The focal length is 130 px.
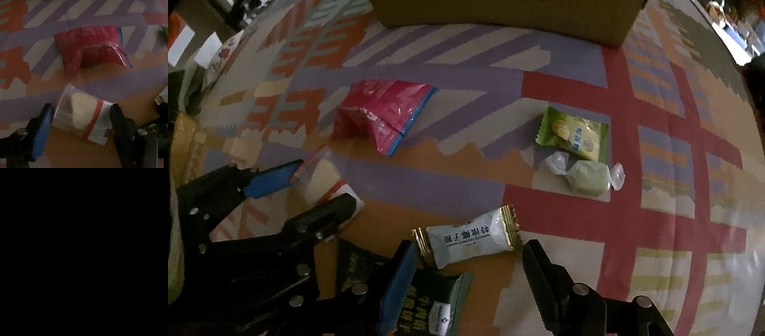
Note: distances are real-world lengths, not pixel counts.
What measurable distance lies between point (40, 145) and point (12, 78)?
8.8cm

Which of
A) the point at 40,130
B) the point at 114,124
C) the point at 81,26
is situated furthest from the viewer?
the point at 81,26

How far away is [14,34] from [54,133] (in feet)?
0.43

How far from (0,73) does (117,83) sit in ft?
0.44

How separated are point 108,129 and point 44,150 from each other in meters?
0.07

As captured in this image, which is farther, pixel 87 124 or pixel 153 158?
pixel 87 124

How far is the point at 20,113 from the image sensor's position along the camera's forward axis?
12.3 centimetres

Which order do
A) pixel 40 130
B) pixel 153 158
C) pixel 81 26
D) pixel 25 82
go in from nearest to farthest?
pixel 153 158 → pixel 40 130 → pixel 25 82 → pixel 81 26

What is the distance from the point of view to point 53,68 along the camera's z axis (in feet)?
0.45

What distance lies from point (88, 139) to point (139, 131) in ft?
0.20

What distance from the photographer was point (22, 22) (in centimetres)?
15.3

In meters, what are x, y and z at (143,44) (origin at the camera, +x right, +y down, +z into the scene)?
(0.079, -0.051, 0.155)

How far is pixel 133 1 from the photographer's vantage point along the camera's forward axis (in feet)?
0.58

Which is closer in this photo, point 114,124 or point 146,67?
point 114,124

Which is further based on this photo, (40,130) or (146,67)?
(146,67)

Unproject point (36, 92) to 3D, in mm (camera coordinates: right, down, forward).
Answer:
(-48, 9, 130)

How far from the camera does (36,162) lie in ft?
0.36

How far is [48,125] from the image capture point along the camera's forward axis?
10.3 cm

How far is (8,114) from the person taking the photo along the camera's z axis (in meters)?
0.12

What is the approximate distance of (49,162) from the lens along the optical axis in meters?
0.11

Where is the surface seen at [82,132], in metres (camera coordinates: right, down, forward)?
(-0.001, 0.047, 0.120)

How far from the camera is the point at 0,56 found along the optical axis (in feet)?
0.45

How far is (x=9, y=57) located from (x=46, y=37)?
0.05 metres
